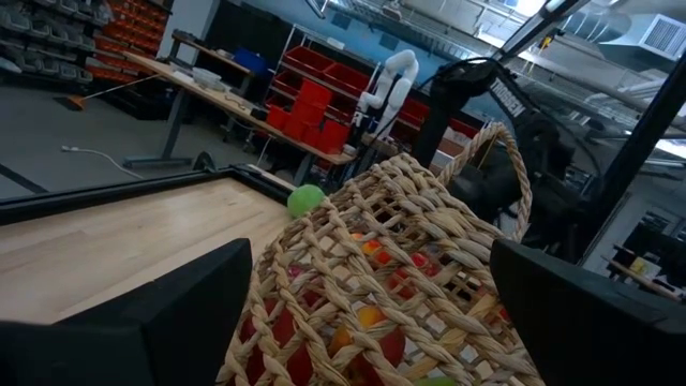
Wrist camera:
Operator: The point at column 252, row 18: how much farther than the point at column 24, row 212?
Robot: approximately 386.4 cm
Operator: the camera and the point at column 224, row 239 more than 27 cm apart? True or false?
Robot: true
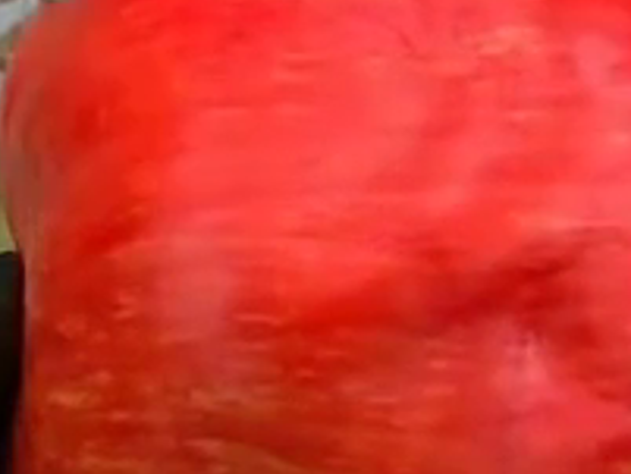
Operator: the camera and the point at column 211, row 277 more than 4.3 cm apart? True or false?
Robot: true
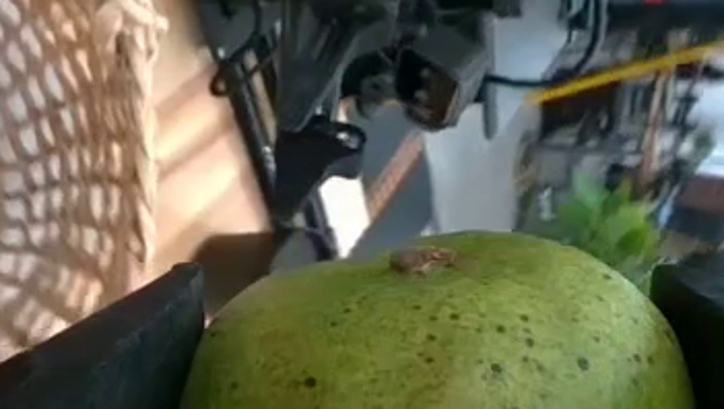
Operator: the camera and the point at column 130, row 184 more than 51 cm apart? True or false?
Robot: false
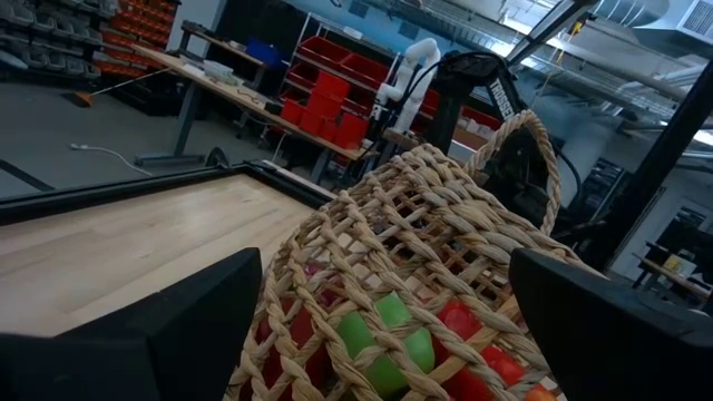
Operator: the camera and the point at column 206, row 251 more than 20 cm apart? True or false?
Robot: true
